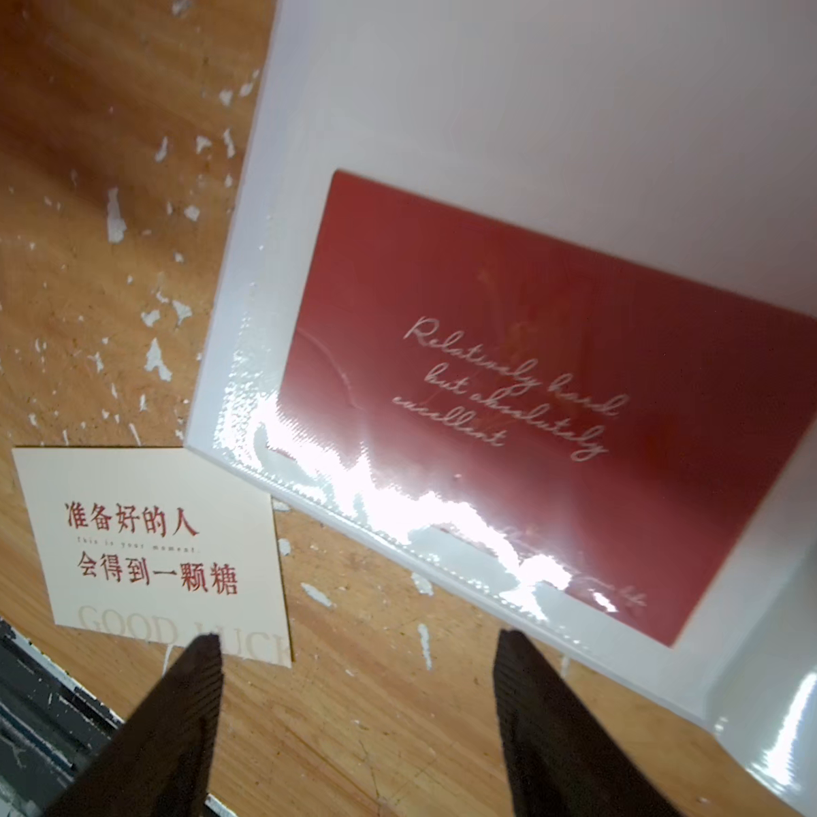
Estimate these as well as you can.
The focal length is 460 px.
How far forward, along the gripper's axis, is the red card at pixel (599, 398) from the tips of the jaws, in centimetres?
Close to 6.1 cm.
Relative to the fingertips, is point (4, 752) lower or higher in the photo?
Point (4, 752) is lower in the photo.
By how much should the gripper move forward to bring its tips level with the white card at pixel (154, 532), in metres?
Approx. 0.105 m.
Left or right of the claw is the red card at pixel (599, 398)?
right
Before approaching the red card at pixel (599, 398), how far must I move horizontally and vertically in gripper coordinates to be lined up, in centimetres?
Aligning the claw with the red card at pixel (599, 398) in the end effector's frame takes 7.0 cm to the right and 2.8 cm up.
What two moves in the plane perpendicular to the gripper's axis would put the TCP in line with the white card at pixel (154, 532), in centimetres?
Shift 10.0 cm to the left and 6.0 cm down.
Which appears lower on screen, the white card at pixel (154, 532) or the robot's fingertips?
The robot's fingertips are lower in the photo.
